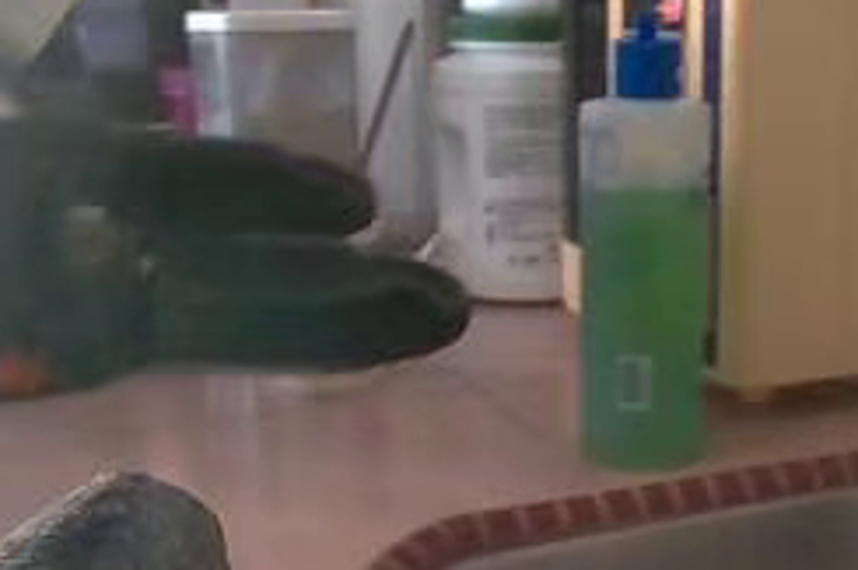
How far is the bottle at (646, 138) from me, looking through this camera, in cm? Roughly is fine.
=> ~64 cm
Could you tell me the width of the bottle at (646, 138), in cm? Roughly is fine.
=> ~6 cm
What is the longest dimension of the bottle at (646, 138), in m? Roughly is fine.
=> ~0.21 m
